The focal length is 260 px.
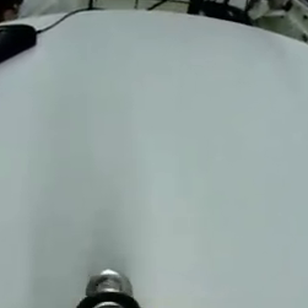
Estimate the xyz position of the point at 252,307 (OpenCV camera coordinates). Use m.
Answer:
(0.096, 0.129, 0.194)

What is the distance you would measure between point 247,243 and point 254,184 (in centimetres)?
6.0

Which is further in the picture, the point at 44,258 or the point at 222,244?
the point at 222,244

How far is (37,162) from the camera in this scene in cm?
21.9

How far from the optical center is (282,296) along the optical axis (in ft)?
0.666

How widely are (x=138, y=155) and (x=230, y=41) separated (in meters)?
0.247

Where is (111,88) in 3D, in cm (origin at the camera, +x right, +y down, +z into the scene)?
(-4.3, -7.0, 27.1)

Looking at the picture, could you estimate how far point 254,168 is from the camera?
25.8 centimetres

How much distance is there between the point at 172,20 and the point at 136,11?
0.174 ft

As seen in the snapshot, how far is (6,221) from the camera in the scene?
0.190m

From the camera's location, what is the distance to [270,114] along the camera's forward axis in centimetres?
30.0

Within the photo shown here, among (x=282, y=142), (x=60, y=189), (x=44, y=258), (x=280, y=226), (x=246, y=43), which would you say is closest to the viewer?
(x=44, y=258)

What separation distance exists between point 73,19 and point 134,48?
10.7cm

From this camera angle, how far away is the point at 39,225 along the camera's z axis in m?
0.194

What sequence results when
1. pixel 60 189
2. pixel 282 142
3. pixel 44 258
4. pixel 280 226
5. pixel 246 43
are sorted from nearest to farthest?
pixel 44 258
pixel 60 189
pixel 280 226
pixel 282 142
pixel 246 43

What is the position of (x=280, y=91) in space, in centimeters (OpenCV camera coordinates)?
(17.7, -9.2, 32.6)

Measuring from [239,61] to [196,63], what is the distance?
7.0 centimetres

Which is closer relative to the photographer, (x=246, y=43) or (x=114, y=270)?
(x=114, y=270)

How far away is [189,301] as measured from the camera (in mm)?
188

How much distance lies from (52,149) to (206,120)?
0.159m

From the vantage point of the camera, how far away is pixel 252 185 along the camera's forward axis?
24.8 centimetres

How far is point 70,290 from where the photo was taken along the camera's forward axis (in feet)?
0.575
